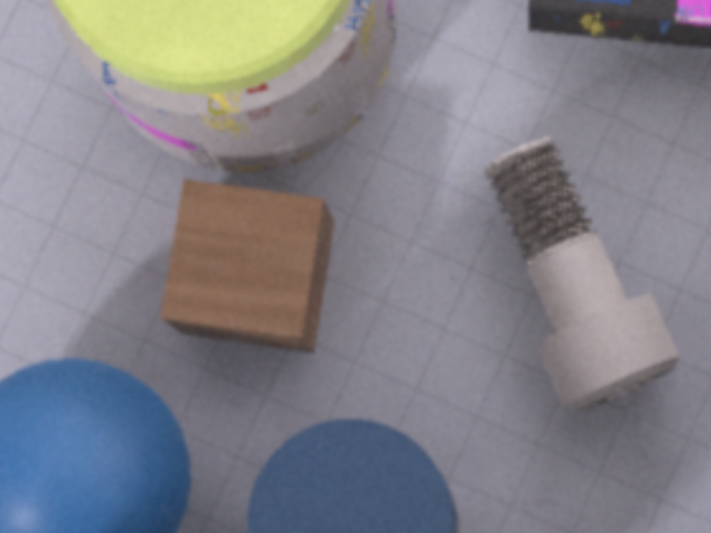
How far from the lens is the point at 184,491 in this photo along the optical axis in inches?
21.83

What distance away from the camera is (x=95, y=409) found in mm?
540

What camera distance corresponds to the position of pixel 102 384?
547mm

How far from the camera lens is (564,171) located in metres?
0.57
